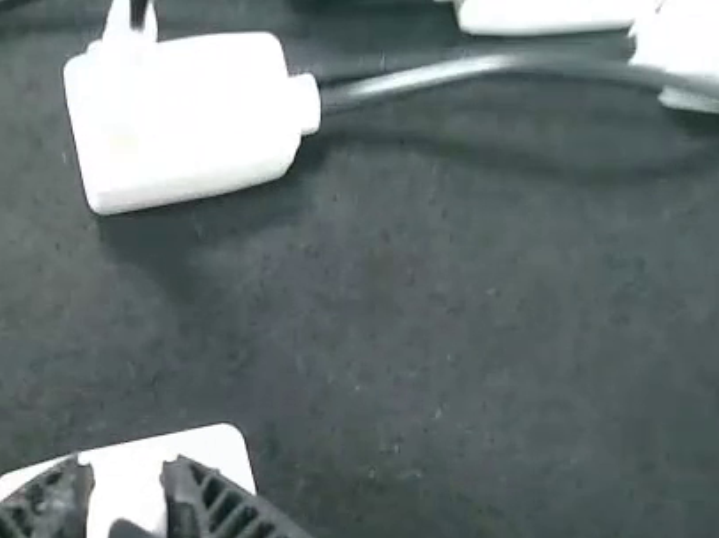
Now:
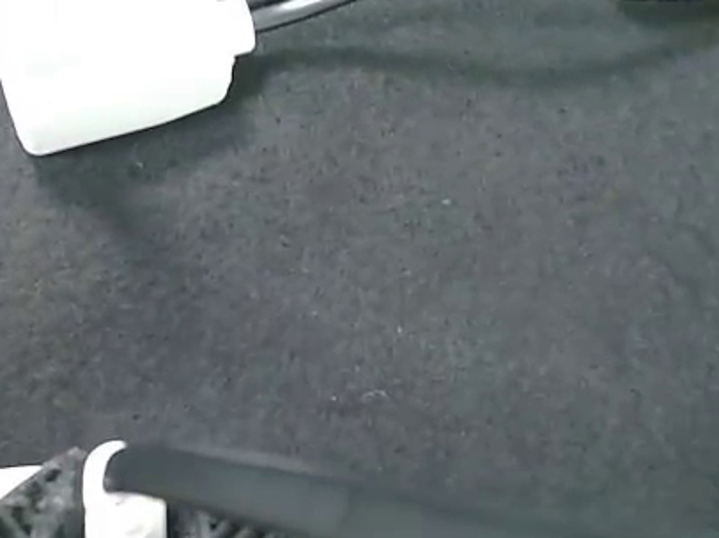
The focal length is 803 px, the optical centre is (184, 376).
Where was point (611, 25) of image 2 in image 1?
[660, 129]
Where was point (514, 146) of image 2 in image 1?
[559, 240]
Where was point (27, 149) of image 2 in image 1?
[93, 208]
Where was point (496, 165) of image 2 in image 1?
[540, 258]
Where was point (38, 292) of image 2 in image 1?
[93, 347]
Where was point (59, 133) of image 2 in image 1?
[125, 196]
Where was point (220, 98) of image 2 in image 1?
[282, 173]
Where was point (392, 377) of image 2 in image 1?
[428, 457]
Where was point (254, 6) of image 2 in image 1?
[321, 84]
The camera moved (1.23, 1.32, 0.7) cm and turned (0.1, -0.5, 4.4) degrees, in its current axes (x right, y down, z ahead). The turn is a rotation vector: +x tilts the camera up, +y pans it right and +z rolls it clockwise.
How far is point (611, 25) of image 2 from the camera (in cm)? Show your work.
Same point in image 1: (660, 129)
Lens distortion: small
Without the rotation = (660, 129) rotated by (-0.1, 0.5, -4.4) degrees = (649, 93)
Parallax in y = 93 − 25 = 68 px
Pixels from centre = 93 − 376 = -283 px
Depth = (focal length × move down − pixels from centre × move ahead) ÷ parallax = (803 × 1.32 − (-283) × 0.7) ÷ 68 = (1059.96 − (-198.1)) ÷ 68 = 1258.06 ÷ 68 = 18.5 cm
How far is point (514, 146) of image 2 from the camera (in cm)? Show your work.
Same point in image 1: (559, 240)
Lens distortion: small
Without the rotation = (559, 240) rotated by (-0.1, 0.5, -4.4) degrees = (556, 212)
Parallax in y = 212 − 146 = 66 px
Pixels from centre = 212 − 376 = -164 px
Depth = (focal length × move down − pixels from centre × move ahead) ÷ parallax = (803 × 1.32 − (-164) × 0.7) ÷ 66 = (1059.96 − (-114.8)) ÷ 66 = 1174.76 ÷ 66 = 17.8 cm
